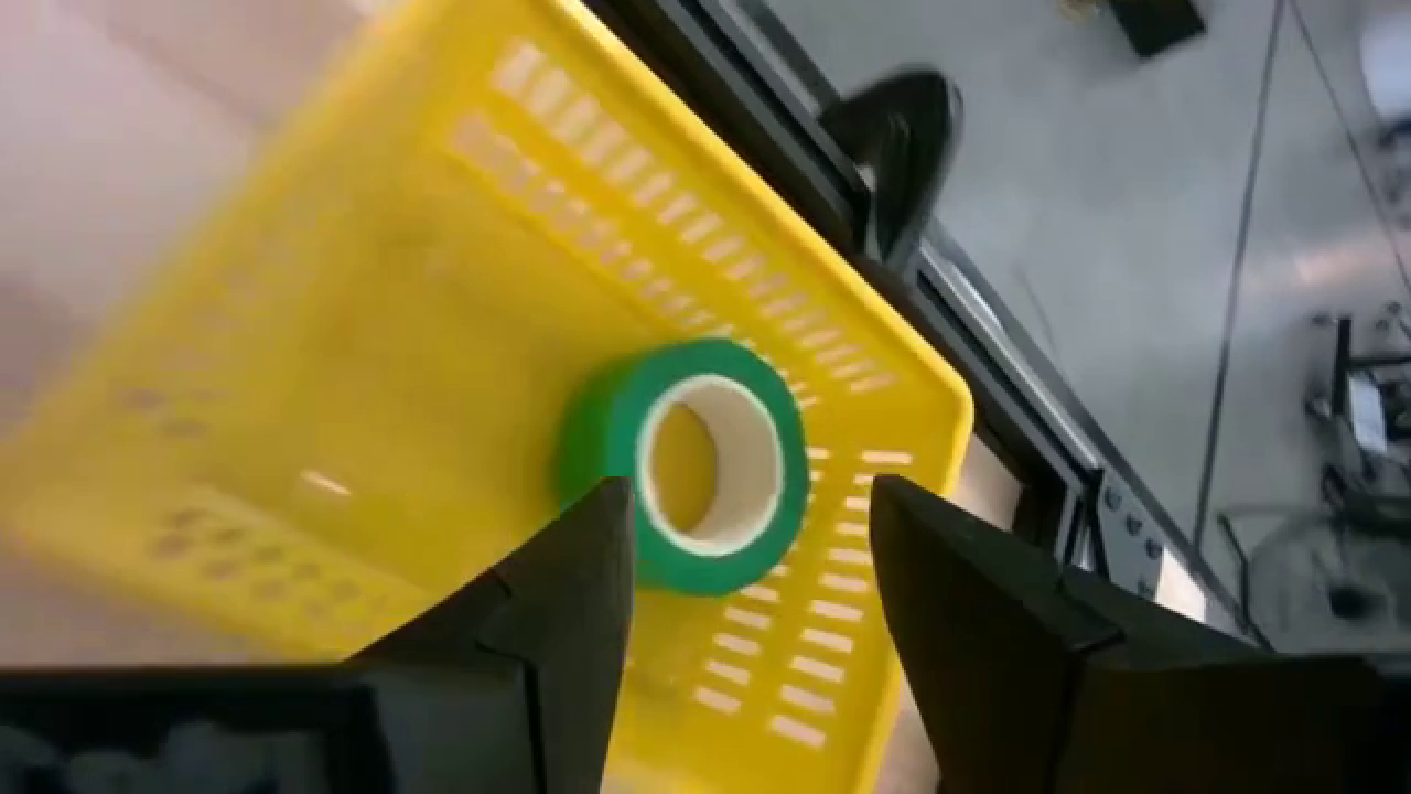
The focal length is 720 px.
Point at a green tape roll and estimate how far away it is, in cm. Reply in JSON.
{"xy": [708, 376], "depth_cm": 17.8}
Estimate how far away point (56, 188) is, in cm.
12.8
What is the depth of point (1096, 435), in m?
2.109
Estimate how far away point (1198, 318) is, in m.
2.663
